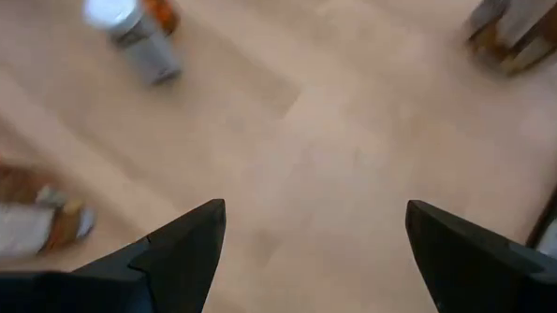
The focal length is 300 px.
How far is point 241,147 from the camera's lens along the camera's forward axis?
13.77 inches

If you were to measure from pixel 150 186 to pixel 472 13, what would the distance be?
1.488 feet

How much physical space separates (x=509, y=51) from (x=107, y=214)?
46.6 centimetres

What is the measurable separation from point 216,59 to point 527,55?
342mm

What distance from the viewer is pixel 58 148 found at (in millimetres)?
361

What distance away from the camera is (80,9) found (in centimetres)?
41.4

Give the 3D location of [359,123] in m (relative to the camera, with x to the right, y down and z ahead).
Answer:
(0.095, -0.038, 0.350)

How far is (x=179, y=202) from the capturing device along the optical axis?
336mm

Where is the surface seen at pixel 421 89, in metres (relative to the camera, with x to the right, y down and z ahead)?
(0.172, -0.081, 0.358)

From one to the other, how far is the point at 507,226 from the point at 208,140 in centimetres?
33.9

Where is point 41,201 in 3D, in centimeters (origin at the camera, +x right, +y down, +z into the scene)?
(-22.0, 4.2, 28.5)

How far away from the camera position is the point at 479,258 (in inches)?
2.70

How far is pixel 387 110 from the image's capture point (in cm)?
35.3

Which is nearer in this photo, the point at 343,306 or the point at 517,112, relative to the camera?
the point at 343,306

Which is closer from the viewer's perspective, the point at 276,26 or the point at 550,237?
the point at 550,237

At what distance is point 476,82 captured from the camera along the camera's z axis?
356mm

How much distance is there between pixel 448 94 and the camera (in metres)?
0.354

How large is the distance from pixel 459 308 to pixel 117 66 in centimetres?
42.8

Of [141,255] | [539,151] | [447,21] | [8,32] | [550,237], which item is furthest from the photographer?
[8,32]

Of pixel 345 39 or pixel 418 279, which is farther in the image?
pixel 345 39

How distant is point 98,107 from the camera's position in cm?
37.3

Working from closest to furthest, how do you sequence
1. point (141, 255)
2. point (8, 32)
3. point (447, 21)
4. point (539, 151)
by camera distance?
point (141, 255) < point (539, 151) < point (447, 21) < point (8, 32)

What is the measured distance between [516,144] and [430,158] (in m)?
0.101
